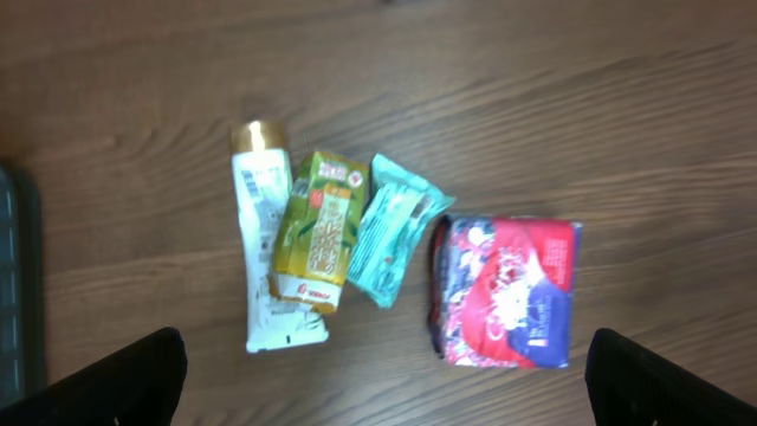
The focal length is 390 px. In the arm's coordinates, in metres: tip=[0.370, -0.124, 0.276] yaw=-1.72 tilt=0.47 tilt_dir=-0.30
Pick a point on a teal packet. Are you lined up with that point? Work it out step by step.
Teal packet: pixel (408, 201)
Where the gripper would land: (356, 252)
Gap right in the image ≈ 0.047 m
Gap up in the image ≈ 0.048 m
Image right, in the arm's axes = (cos(yaw), sin(yaw)) = (cos(-1.72), sin(-1.72)) = (-0.149, -0.989)
Image up, in the arm's axes = (-sin(yaw), cos(yaw)) = (0.989, -0.149)
Move = gap right × image right + gap up × image up = 0.047 × (-0.149, -0.989) + 0.048 × (0.989, -0.149) = (0.040, -0.054) m
Target = tip + move = (0.370, -0.124) + (0.040, -0.054) = (0.410, -0.178) m
Distance to move = √(0.040² + (-0.054)²) = 0.067 m
Lined up (within 0.02 m)? 0.067 ≥ 0.02, so no
